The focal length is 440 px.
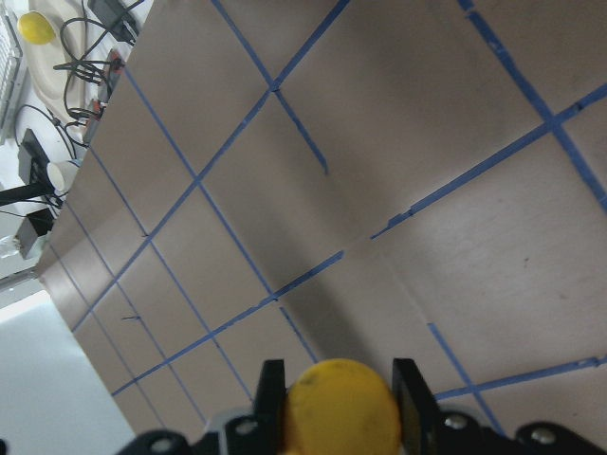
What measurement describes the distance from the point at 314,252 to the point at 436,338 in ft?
0.68

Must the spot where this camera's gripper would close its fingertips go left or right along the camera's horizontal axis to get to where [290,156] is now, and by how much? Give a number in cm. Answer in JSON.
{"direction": "left", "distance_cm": 3.2}

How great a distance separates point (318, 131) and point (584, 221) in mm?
318

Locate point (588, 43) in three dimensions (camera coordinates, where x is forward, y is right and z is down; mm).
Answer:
(377, 243, -159)

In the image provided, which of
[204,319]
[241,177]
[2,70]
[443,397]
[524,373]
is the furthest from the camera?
[2,70]

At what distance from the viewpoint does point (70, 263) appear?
1218 mm

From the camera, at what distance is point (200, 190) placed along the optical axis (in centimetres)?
76.4

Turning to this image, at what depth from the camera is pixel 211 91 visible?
0.67 metres

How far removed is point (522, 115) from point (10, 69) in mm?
1257

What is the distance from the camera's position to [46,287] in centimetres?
140.7

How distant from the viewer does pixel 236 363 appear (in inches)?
35.15

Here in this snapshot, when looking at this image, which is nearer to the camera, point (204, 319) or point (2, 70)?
point (204, 319)

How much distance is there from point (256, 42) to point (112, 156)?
1.526 ft

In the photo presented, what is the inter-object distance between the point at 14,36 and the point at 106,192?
53.1 centimetres

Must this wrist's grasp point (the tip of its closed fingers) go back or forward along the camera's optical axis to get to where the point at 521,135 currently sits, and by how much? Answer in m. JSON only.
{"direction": "forward", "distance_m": 0.274}

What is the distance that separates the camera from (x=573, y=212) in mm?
431

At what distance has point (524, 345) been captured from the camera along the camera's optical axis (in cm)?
51.0

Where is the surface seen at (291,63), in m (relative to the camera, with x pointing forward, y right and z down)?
(0.562, -0.018, -0.210)

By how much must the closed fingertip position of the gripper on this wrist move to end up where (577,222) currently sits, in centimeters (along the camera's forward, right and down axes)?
(27.2, 25.5, -6.3)

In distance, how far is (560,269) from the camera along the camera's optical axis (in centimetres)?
45.8

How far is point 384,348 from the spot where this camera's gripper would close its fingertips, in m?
0.51

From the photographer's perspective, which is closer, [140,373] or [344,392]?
[344,392]

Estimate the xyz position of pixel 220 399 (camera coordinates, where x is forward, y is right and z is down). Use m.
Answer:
(0.986, -0.190, 0.385)

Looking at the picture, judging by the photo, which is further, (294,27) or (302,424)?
(294,27)

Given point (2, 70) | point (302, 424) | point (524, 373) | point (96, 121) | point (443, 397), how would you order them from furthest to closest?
1. point (2, 70)
2. point (96, 121)
3. point (443, 397)
4. point (524, 373)
5. point (302, 424)

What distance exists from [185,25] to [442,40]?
0.39 m

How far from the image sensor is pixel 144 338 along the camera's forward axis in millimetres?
1104
